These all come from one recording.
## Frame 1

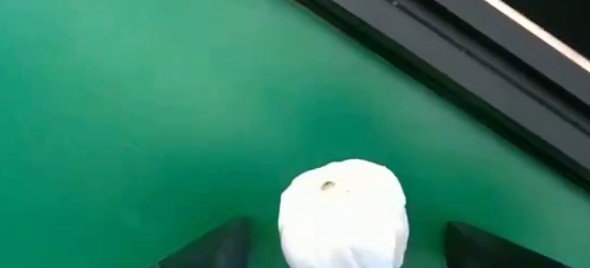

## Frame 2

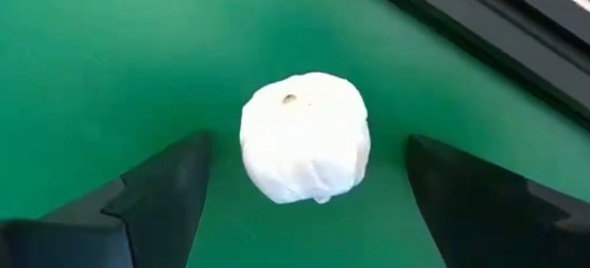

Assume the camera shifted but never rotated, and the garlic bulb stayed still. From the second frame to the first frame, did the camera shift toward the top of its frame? yes
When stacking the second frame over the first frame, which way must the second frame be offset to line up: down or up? down
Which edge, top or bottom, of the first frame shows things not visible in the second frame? top
